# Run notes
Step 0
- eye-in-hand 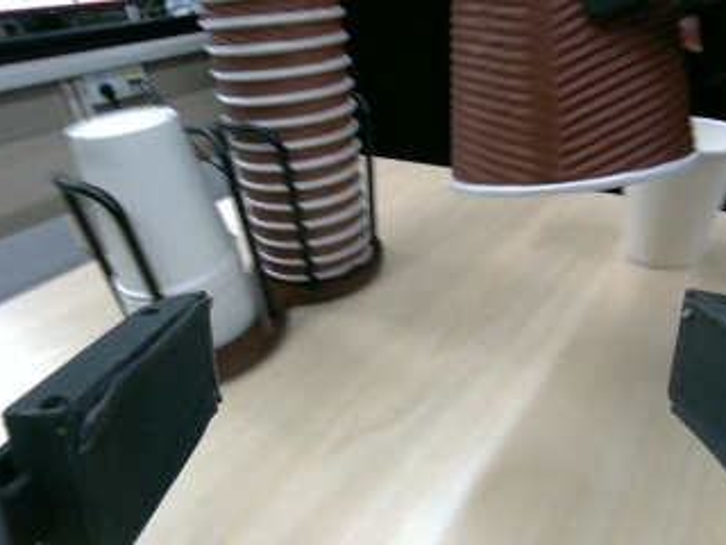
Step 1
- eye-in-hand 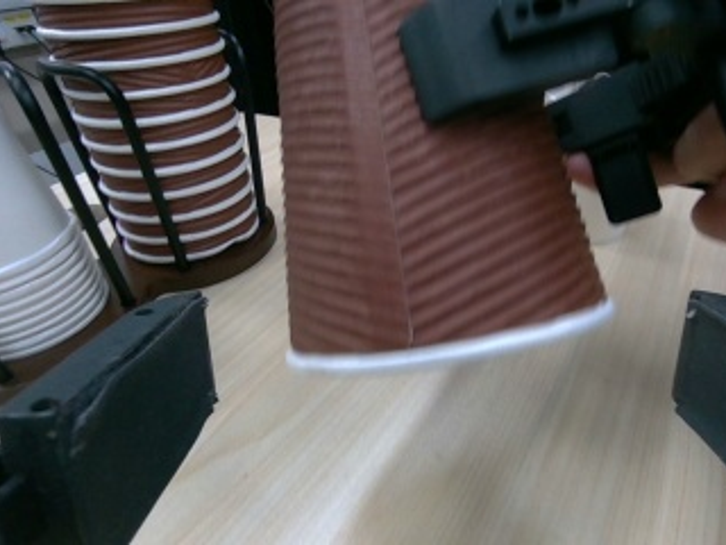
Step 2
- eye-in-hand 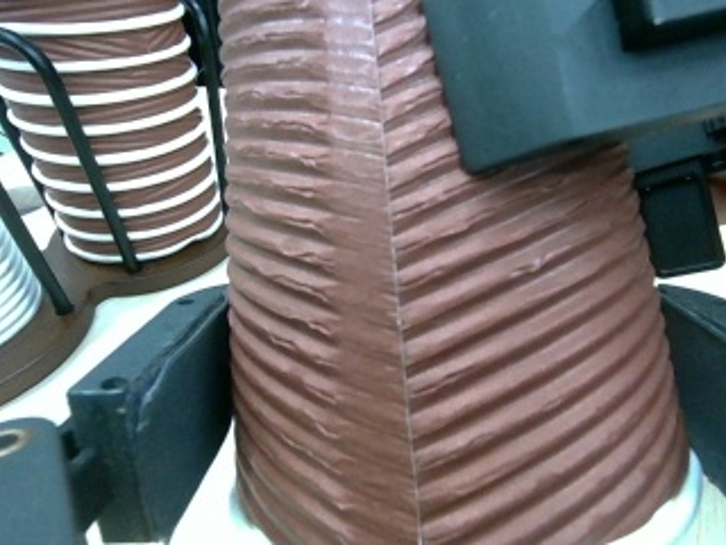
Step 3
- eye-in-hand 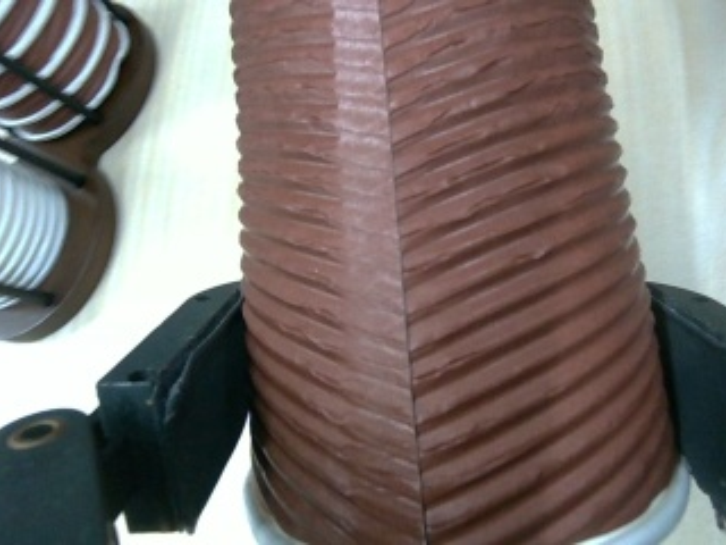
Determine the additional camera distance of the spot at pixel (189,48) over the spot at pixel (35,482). Roughly 9.1 in.
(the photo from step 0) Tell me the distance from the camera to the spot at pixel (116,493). Approximately 2.6 in.
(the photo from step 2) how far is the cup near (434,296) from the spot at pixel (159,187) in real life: approx 9.0 in
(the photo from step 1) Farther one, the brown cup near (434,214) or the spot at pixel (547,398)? The spot at pixel (547,398) is deeper.
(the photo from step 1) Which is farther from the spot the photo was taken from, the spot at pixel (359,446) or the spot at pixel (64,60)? The spot at pixel (64,60), it's more distant.
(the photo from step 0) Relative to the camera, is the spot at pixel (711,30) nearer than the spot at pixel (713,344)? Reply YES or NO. NO
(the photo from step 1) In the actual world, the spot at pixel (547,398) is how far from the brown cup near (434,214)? Straight line: 6.3 in.
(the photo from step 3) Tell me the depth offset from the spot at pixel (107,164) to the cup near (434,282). Close to -9.0 in.
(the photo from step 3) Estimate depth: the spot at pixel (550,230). Somewhere near 2.4 in.
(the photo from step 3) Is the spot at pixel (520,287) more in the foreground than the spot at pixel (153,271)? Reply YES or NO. YES
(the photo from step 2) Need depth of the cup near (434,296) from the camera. 2.2 in from the camera.
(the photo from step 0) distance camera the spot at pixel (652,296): The spot at pixel (652,296) sits about 12.3 in away.
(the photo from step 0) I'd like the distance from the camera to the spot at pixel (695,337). Estimated at 3.2 in.
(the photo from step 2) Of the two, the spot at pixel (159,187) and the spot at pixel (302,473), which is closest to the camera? Pretty sure it's the spot at pixel (302,473).
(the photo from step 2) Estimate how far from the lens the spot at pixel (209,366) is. The depth is 3.2 in.
